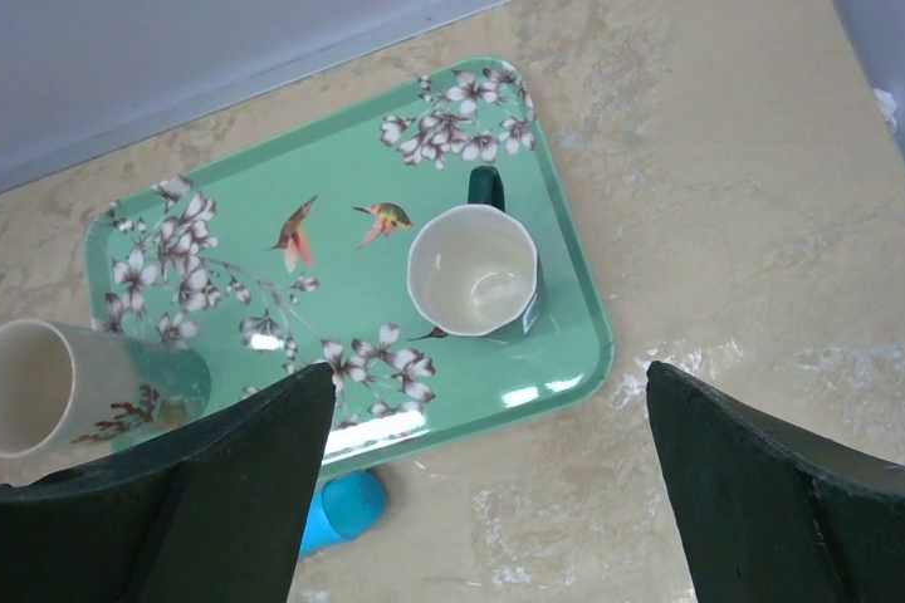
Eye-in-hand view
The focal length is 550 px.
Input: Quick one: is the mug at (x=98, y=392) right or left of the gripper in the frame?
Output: Left
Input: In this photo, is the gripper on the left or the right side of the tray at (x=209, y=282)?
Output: Right
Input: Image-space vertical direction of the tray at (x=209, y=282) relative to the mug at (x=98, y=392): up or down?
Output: Up
